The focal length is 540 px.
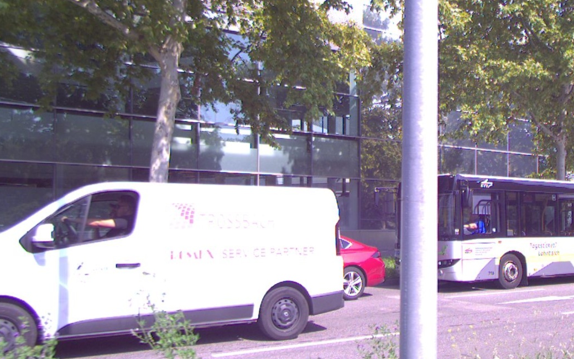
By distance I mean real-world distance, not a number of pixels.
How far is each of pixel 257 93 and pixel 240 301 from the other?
11368 mm

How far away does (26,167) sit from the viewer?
70.2 ft

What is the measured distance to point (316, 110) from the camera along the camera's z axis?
45.4 feet

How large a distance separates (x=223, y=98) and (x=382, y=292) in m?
10.5

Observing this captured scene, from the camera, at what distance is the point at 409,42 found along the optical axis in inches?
96.8

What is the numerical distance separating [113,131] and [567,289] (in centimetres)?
2408

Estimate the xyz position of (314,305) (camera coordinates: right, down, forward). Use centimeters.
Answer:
(37, 162, 722)

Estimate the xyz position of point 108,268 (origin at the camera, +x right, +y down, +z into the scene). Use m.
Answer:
(-1.91, 0.94, 6.25)

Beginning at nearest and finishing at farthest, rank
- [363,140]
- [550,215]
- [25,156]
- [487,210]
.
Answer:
[487,210], [550,215], [25,156], [363,140]

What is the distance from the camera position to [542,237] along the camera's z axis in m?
13.1

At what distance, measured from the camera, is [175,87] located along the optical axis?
14003 millimetres

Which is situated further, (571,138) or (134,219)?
(571,138)

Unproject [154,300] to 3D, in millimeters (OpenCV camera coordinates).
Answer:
(-1482, 1330, 6426)

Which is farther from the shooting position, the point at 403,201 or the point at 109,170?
the point at 109,170

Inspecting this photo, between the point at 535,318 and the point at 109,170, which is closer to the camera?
the point at 535,318

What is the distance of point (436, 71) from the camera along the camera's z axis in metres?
2.43

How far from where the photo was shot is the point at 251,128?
19198mm

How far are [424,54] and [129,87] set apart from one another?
21.6 meters

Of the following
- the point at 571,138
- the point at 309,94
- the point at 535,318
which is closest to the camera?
the point at 535,318

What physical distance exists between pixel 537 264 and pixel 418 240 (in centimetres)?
1222

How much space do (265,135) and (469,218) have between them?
7557 millimetres

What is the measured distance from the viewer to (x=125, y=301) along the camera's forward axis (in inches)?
247

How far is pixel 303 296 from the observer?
7117mm
